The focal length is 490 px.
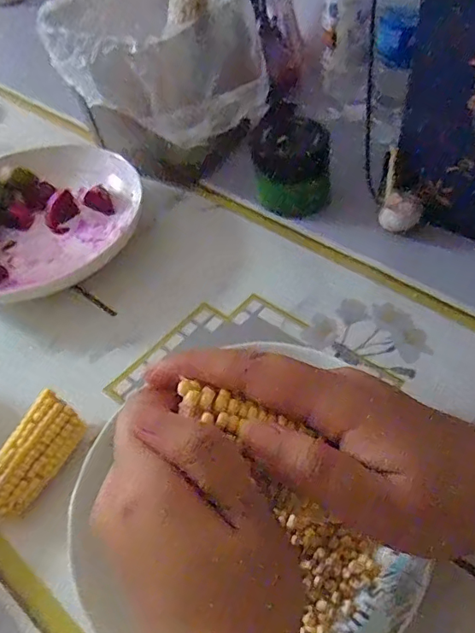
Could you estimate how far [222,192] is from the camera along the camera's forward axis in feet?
1.666

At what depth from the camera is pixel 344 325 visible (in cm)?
38.4

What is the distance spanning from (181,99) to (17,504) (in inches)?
13.24

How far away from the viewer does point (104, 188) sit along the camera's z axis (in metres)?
0.504

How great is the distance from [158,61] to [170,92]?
24 mm

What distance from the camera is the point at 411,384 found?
343mm

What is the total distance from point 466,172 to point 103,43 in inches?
12.34

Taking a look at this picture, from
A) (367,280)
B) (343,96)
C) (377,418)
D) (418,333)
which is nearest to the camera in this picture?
(377,418)

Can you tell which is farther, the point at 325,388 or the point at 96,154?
the point at 96,154

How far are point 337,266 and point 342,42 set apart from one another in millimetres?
254

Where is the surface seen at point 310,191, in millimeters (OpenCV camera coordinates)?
(72, -119, 471)

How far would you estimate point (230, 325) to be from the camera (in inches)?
15.86

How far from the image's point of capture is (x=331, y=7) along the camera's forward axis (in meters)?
0.490

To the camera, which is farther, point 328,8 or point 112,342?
point 328,8

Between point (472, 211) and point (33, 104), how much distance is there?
56.7 cm

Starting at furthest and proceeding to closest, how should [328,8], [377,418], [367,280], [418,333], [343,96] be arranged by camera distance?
[343,96], [328,8], [367,280], [418,333], [377,418]

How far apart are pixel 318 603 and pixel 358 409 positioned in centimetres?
11.9

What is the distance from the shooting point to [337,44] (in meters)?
0.515

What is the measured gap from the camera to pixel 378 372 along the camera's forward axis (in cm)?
35.5

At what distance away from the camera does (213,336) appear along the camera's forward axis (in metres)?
0.398

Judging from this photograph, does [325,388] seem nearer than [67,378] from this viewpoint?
Yes

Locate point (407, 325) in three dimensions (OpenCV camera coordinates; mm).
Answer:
(135, 8, 375)

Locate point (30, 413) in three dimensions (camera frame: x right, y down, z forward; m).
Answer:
(-0.132, 0.063, 0.330)
